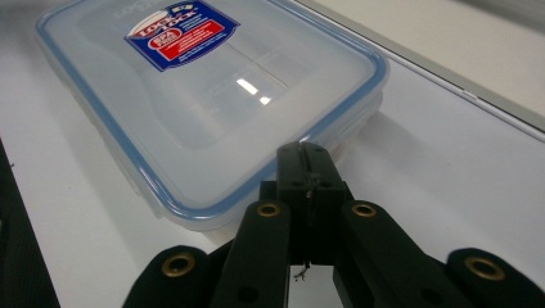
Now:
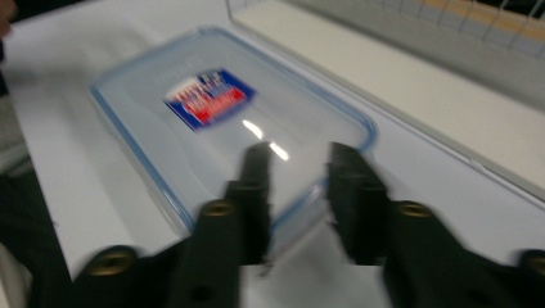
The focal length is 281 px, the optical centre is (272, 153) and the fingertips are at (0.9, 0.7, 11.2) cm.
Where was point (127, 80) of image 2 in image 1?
[81, 15]
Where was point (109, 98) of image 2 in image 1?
[59, 36]
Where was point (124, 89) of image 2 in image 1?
[76, 25]
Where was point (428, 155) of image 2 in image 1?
[421, 90]
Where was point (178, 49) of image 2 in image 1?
out of view
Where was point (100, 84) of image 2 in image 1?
[48, 21]
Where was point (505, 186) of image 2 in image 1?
[501, 118]
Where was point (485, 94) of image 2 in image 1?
[486, 21]
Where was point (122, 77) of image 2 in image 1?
[75, 12]
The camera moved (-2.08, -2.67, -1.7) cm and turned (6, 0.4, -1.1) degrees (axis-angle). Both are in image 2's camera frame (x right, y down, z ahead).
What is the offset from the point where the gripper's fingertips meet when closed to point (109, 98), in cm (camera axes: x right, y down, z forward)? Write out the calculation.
In image 1: (59, 36)
Lens distortion: small
Corrected for the turn = (59, 36) rotated by (-6, -0.4, 1.1) degrees = (66, 65)
Disparity in x = 66 - 109 = -43 px
Pixels from centre = 66 - 272 = -206 px
Depth = (focal length * move right - pixels from centre * move ahead) / disparity = (281 * (-2.08) - (-206) * (-1.7)) / (-43) = (-584.48 - 350.2) / (-43) = -934.68 / (-43) = 21.7 cm
Right of the camera = (x - centre x) * depth / focal length = (109 - 272) * 21.7 / 281 = -12.6 cm
Down from the camera = (y - centre y) * depth / focal length = (98 - 153) * 21.7 / 281 = -4.2 cm
Offset = (right, down, depth) - fingertips = (-12.6, -4.2, 21.7) - (0.9, 0.7, 11.2) = (-13.5, -4.9, 10.5) cm
Would the fingertips close on that exact spot? no
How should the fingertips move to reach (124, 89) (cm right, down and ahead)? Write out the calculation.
In image 1: (76, 25)
Lens distortion: small
Corrected for the turn = (76, 25) rotated by (-6, -0.4, 1.1) degrees = (83, 55)
Disparity in x = 83 - 124 = -41 px
Pixels from centre = 83 - 272 = -189 px
Depth = (focal length * move right - pixels from centre * move ahead) / disparity = (281 * (-2.08) - (-189) * (-1.7)) / (-41) = (-584.48 - 321.3) / (-41) = -905.78 / (-41) = 22.1 cm
Right of the camera ~ -11.8 cm
Down from the camera ~ -5.1 cm
Offset = (right, down, depth) - fingertips = (-11.8, -5.1, 22.1) - (0.9, 0.7, 11.2) = (-12.7, -5.8, 10.9) cm
Would the fingertips close on that exact spot? no
